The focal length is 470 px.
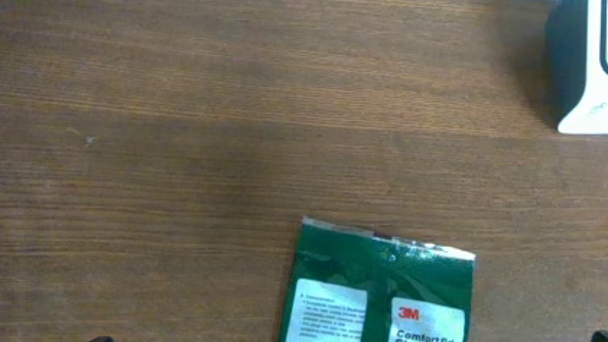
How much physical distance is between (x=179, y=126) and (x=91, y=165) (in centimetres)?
6.7

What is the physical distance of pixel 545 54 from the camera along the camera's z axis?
42.4 cm

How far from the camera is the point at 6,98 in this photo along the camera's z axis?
36.5 centimetres

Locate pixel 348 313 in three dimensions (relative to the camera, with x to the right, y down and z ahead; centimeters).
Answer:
(3.3, 10.4, 33.4)

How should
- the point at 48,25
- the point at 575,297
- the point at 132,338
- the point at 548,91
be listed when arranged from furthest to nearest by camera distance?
the point at 548,91 > the point at 48,25 > the point at 575,297 > the point at 132,338

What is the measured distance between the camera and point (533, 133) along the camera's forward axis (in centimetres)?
39.7

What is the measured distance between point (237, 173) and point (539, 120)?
0.878 feet

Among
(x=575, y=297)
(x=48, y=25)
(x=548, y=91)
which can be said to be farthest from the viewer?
(x=548, y=91)

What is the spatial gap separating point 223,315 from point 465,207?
0.673ft

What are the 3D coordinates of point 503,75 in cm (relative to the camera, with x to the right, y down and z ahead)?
(18.1, -8.7, 41.2)

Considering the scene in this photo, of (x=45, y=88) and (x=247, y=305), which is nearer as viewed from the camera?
(x=247, y=305)

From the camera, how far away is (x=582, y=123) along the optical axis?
15.01 inches

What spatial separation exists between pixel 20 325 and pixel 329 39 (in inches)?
12.11

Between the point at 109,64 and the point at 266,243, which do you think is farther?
the point at 109,64

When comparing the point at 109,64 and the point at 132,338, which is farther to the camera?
the point at 109,64

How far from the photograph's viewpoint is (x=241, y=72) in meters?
0.39

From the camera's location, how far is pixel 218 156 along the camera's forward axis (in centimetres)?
36.5

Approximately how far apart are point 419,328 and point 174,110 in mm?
247

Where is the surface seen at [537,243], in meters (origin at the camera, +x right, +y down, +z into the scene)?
(0.194, 0.060, 0.366)

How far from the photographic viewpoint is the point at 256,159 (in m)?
0.37

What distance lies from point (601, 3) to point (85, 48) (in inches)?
15.67

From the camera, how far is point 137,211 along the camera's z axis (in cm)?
34.8

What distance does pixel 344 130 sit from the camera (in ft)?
1.25
